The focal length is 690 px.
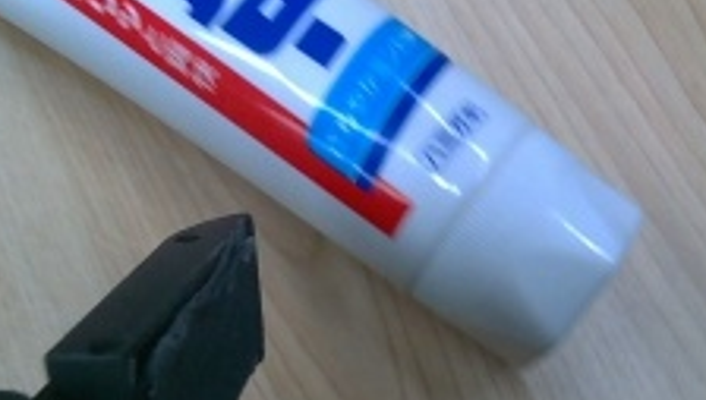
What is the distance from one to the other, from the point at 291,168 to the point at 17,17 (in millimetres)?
61

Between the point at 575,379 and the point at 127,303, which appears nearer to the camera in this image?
the point at 127,303

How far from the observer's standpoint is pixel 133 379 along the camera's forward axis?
0.065 meters

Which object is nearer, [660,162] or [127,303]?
[127,303]

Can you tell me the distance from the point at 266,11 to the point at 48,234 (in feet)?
0.204

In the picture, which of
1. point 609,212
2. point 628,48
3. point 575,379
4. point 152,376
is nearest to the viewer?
point 152,376

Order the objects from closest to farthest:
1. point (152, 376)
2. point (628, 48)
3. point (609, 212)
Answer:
1. point (152, 376)
2. point (609, 212)
3. point (628, 48)

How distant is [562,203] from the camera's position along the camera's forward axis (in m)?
0.108

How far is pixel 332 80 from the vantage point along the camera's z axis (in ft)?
0.383

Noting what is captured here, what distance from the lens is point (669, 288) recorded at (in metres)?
0.147

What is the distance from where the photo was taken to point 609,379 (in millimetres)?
141

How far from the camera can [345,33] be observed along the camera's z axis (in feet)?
0.393

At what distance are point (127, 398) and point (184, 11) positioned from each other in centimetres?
7.9

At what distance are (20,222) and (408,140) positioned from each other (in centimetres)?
8.0

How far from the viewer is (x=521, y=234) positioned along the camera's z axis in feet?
0.354

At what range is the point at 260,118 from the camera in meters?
0.119

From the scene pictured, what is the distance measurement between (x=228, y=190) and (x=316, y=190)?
0.035 meters

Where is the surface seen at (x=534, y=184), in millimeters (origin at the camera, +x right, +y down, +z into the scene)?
(30, -3, 109)

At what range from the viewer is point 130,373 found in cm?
6.4

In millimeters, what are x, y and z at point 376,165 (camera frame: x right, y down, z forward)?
(4, -6, 113)

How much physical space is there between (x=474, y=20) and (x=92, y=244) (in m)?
0.098

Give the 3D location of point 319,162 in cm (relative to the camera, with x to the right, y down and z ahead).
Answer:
(-0.5, -0.6, 11.6)

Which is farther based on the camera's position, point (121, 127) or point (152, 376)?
point (121, 127)
